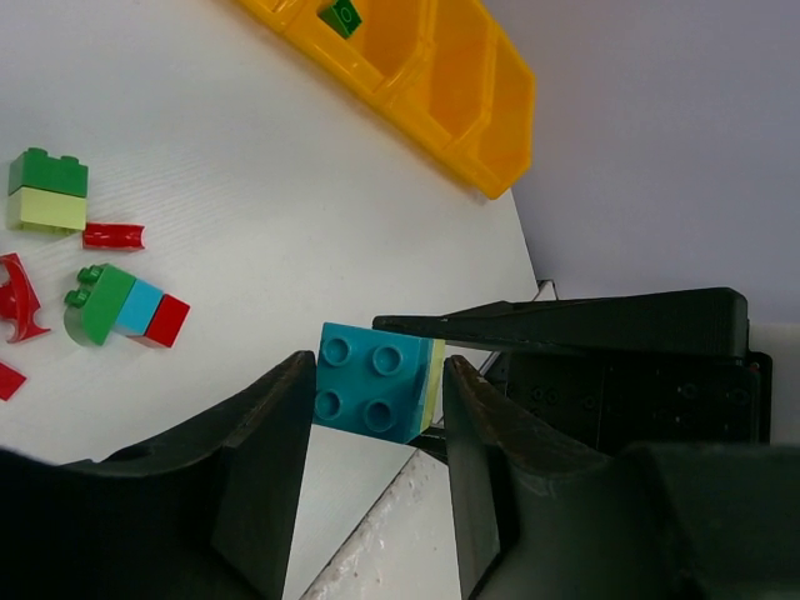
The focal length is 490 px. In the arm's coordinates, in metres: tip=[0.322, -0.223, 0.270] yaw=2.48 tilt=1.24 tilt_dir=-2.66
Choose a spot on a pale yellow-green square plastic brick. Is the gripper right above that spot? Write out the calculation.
Pale yellow-green square plastic brick: pixel (34, 209)
Spot straight below the gripper: (377, 362)
Offset right in the picture ≈ -0.042 m
Offset up in the picture ≈ 0.085 m
Picture right, in the arm's axes = (cos(yaw), sin(yaw)) = (cos(2.48), sin(2.48)) = (-0.789, 0.614)
Picture up, in the arm's axes = (-sin(yaw), cos(yaw)) = (-0.614, -0.789)
Move = offset right * picture right + offset up * picture up = -0.042 * (-0.789, 0.614) + 0.085 * (-0.614, -0.789) = (-0.019, -0.093) m
Goal = tip + move = (0.322, -0.223) + (-0.019, -0.093) = (0.303, -0.316) m
Length of the move = sqrt((-0.019)^2 + (-0.093)^2) = 0.095 m
Lined up (within 0.02 m)? 0.095 >= 0.02, so no
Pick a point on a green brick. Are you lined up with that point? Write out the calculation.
Green brick: pixel (95, 303)
Spot straight below the gripper: (377, 362)
Offset right in the picture ≈ -0.007 m
Offset up in the picture ≈ 0.038 m
Picture right, in the arm's axes = (cos(yaw), sin(yaw)) = (cos(2.48), sin(2.48)) = (-0.789, 0.614)
Picture up, in the arm's axes = (-sin(yaw), cos(yaw)) = (-0.614, -0.789)
Move = offset right * picture right + offset up * picture up = -0.007 * (-0.789, 0.614) + 0.038 * (-0.614, -0.789) = (-0.018, -0.034) m
Goal = tip + move = (0.322, -0.223) + (-0.018, -0.034) = (0.304, -0.257) m
Length of the move = sqrt((-0.018)^2 + (-0.034)^2) = 0.038 m
Lined up (within 0.02 m)? 0.038 >= 0.02, so no
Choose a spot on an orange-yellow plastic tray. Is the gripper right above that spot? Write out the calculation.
Orange-yellow plastic tray: pixel (415, 75)
Spot straight below the gripper: (377, 362)
Offset right in the picture ≈ 0.239 m
Offset up in the picture ≈ 0.291 m
Picture right, in the arm's axes = (cos(yaw), sin(yaw)) = (cos(2.48), sin(2.48)) = (-0.789, 0.614)
Picture up, in the arm's axes = (-sin(yaw), cos(yaw)) = (-0.614, -0.789)
Move = offset right * picture right + offset up * picture up = 0.239 * (-0.789, 0.614) + 0.291 * (-0.614, -0.789) = (-0.367, -0.083) m
Goal = tip + move = (0.322, -0.223) + (-0.367, -0.083) = (-0.045, -0.306) m
Length of the move = sqrt((-0.367)^2 + (-0.083)^2) = 0.376 m
Lined up (within 0.02 m)? 0.376 >= 0.02, so no
